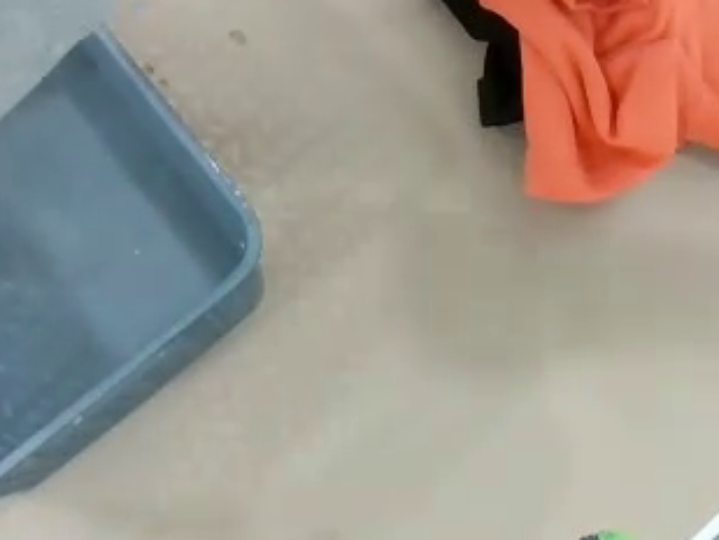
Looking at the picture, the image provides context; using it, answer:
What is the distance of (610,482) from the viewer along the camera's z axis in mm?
459

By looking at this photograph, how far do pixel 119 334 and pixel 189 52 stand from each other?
7.01 inches

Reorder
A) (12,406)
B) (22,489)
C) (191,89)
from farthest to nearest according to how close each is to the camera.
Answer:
1. (191,89)
2. (12,406)
3. (22,489)

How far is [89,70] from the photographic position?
1.628 ft

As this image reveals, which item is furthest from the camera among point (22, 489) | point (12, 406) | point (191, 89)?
point (191, 89)

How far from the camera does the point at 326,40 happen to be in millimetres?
505

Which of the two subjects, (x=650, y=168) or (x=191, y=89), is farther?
(x=191, y=89)

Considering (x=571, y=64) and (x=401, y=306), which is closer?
(x=571, y=64)

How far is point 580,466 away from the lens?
0.461 metres

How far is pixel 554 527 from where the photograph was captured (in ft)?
1.491

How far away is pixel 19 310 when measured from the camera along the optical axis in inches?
18.55

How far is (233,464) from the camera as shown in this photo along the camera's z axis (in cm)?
46.1

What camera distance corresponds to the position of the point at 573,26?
17.04 inches

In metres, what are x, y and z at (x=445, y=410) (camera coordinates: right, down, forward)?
(0.048, 0.079, 0.466)

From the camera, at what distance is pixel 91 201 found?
1.586 feet

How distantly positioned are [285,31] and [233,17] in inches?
1.35

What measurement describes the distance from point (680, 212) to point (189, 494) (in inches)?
13.18

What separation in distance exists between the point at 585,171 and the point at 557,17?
8.8cm

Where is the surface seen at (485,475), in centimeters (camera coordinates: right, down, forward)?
(7.1, 11.5, 46.0)

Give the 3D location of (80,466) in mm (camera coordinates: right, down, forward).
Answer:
(-162, 113, 460)

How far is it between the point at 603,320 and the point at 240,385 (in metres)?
0.212
